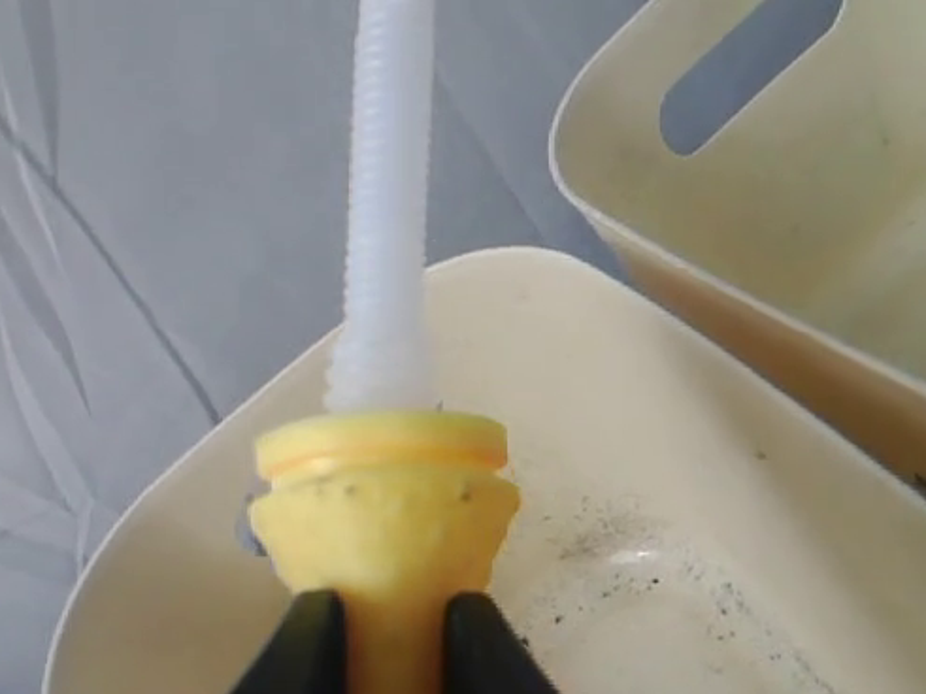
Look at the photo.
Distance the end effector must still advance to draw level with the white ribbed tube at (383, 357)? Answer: Close to 0.010 m.
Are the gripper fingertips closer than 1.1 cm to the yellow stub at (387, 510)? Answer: no
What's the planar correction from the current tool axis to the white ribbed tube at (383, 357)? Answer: Move the gripper 0.002 m left and 0.037 m up.
